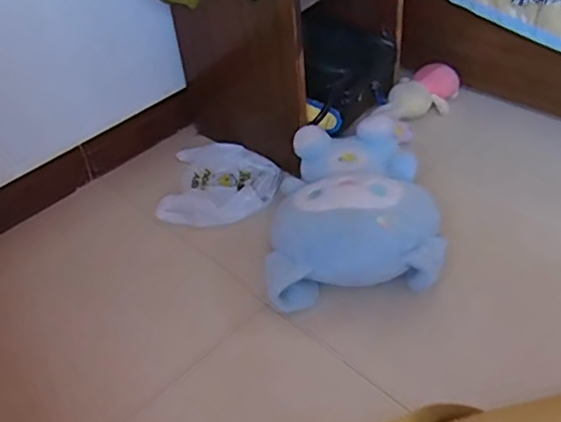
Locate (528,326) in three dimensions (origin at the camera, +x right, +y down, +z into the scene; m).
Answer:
(0.504, 0.236, 1.240)

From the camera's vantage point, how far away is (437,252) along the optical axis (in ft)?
3.889

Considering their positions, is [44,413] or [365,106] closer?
[44,413]

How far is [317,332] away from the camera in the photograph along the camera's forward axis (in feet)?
3.891

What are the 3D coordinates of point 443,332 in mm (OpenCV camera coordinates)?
(327, 244, 1213)

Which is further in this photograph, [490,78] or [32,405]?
[490,78]

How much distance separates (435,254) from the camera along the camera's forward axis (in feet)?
3.868

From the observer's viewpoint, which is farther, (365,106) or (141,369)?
(365,106)

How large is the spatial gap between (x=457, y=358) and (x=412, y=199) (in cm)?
32.9

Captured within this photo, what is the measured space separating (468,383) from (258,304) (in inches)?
17.55

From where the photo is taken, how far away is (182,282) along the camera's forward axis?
1.273 metres

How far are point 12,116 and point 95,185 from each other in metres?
0.262

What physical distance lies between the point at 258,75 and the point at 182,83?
0.893 ft

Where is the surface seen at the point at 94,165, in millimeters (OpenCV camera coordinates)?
(-497, -122, 1576)

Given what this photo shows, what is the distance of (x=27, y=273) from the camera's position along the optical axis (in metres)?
1.283

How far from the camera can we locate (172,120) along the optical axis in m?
1.680

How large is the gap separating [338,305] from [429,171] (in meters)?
0.613

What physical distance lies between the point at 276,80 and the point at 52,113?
0.574 m

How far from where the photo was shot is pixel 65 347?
1.130 m

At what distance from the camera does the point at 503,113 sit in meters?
1.689

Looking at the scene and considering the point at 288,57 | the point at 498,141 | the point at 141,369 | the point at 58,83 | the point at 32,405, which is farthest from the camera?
the point at 498,141

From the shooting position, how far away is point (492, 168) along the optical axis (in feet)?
5.416

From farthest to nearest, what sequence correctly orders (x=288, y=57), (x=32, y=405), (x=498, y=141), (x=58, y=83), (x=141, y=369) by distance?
1. (x=498, y=141)
2. (x=58, y=83)
3. (x=288, y=57)
4. (x=141, y=369)
5. (x=32, y=405)
